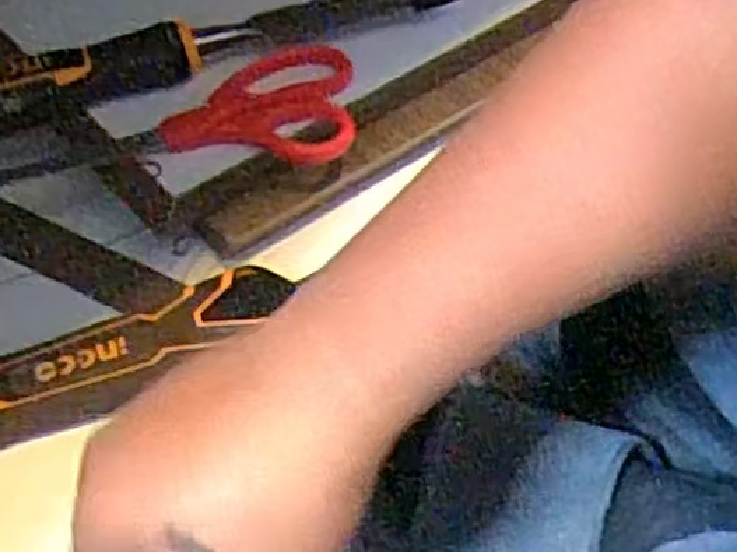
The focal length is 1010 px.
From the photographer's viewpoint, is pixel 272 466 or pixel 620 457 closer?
pixel 272 466

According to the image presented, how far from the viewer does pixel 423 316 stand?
0.920 feet

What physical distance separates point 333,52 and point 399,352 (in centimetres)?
27.4

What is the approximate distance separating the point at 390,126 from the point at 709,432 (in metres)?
0.222

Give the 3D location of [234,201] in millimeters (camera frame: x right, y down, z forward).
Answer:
(-63, -35, 483)

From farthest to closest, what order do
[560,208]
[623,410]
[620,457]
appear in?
1. [623,410]
2. [620,457]
3. [560,208]

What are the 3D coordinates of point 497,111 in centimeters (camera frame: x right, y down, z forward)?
(3.7, -4.7, 29.1)

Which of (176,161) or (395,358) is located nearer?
(395,358)

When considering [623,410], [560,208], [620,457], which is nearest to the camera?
[560,208]

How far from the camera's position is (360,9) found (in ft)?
1.726

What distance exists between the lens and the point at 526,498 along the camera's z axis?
1.553 ft

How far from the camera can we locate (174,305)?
0.439 meters

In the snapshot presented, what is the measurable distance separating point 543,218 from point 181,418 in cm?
11.8

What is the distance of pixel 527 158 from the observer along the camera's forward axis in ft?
0.916

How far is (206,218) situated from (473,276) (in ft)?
0.760

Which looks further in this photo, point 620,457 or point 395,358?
point 620,457

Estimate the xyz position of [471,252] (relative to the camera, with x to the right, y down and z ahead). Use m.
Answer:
(0.029, -0.007, 0.280)

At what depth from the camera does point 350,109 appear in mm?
498

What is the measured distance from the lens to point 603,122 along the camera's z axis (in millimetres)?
273

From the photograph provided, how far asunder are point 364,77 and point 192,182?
11.0 cm

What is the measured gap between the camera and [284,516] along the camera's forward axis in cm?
27.9

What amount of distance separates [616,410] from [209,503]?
0.291 metres

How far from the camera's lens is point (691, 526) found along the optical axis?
1.470 ft
